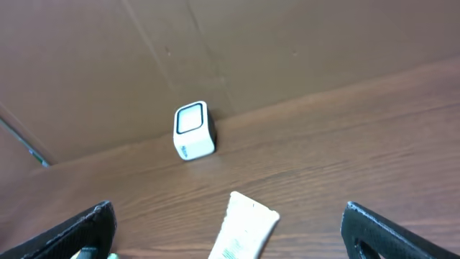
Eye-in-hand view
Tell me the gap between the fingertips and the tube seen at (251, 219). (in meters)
Approximately 0.25m.

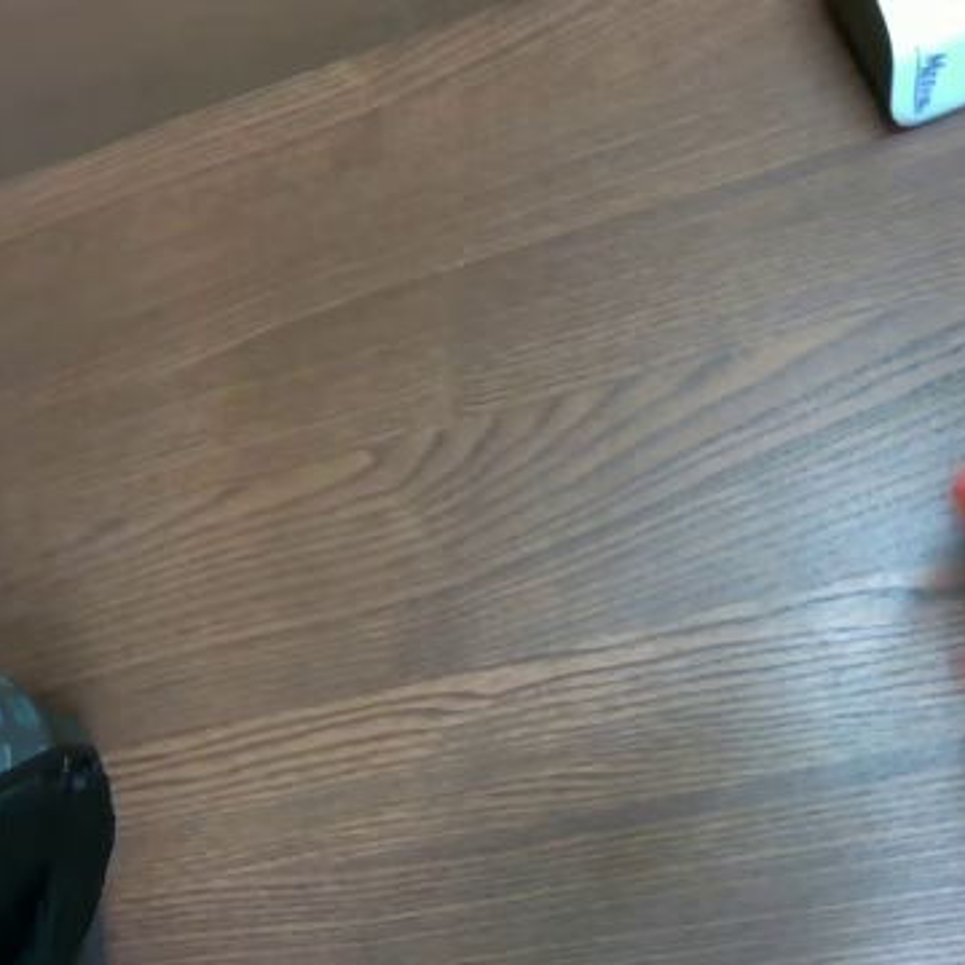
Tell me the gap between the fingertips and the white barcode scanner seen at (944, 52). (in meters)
Approximately 0.41m.

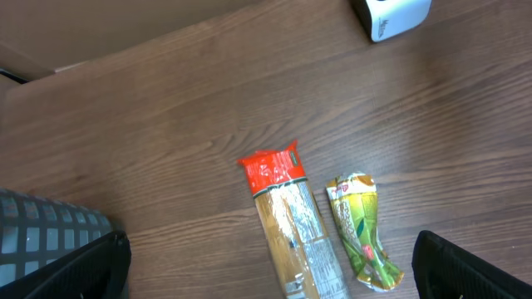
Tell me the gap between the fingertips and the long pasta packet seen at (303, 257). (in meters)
Approximately 0.27m.

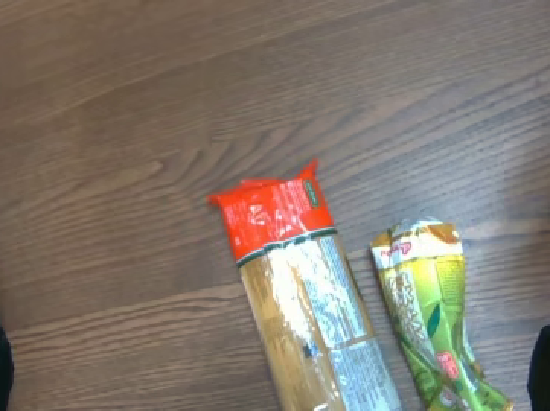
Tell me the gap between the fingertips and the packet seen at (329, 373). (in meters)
Approximately 0.27m.

